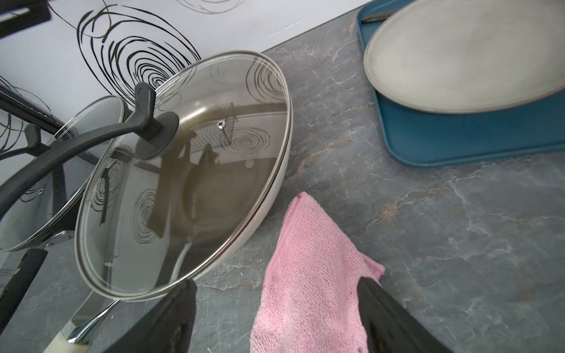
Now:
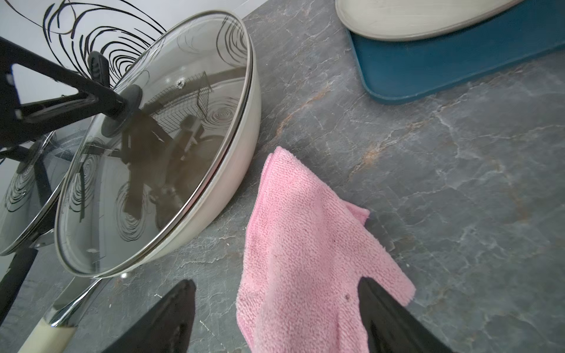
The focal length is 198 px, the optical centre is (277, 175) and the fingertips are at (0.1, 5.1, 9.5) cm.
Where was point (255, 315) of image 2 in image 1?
out of view
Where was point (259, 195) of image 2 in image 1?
[283, 236]
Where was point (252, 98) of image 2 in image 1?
[288, 148]
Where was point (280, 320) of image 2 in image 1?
out of view
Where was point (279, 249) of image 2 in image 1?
[300, 295]
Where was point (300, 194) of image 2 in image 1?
[323, 243]
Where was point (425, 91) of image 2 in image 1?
[442, 163]
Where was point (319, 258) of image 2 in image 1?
[337, 310]
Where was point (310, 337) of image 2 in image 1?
out of view
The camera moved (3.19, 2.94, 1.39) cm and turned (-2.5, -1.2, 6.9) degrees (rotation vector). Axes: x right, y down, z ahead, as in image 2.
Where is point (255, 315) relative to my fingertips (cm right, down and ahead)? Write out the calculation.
Match in image 1: out of view, so can't triangulate
Depth by eye ≈ 15.9 cm
Right of the camera ≈ -1.7 cm
Down from the camera ≈ 10.5 cm
From the fingertips = (right, down, depth) − fingertips = (-1.7, 10.5, 15.9) − (0.1, 5.1, 9.5) = (-1.8, 5.4, 6.4) cm
Between the fingers? no
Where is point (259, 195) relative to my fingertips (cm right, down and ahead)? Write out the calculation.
Match in image 1: (283, 236)
Lens distortion: small
Corrected for the turn = (283, 236) rotated by (2.5, 1.2, -6.9) degrees = (294, 225)
Parallax in x = 294 − 259 = 35 px
Pixels from centre = 294 − 277 = 17 px
Depth = (focal length × move right − pixels from centre × move ahead) ÷ parallax = (198 × 3.19 − 17 × 1.39) ÷ 35 = (631.62 − 23.63) ÷ 35 = 607.99 ÷ 35 = 17.4 cm
Right of the camera ≈ -1.5 cm
Down from the camera ≈ 1.6 cm
From the fingertips = (right, down, depth) − fingertips = (-1.5, 1.6, 17.4) − (0.1, 5.1, 9.5) = (-1.6, -3.5, 7.9) cm
Between the fingers? no
